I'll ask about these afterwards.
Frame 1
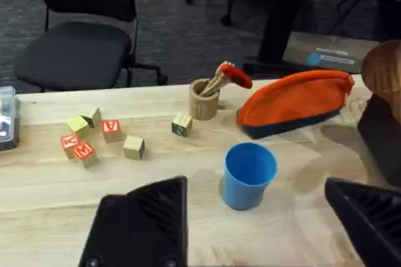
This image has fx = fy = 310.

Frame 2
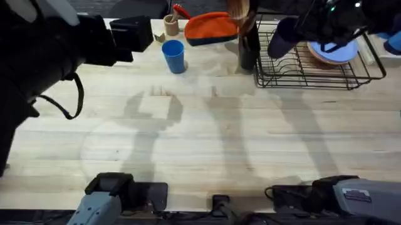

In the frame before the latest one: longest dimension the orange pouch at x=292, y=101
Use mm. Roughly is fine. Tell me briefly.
It comes to about 233 millimetres.
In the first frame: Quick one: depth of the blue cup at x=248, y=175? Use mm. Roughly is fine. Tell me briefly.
Roughly 520 millimetres.
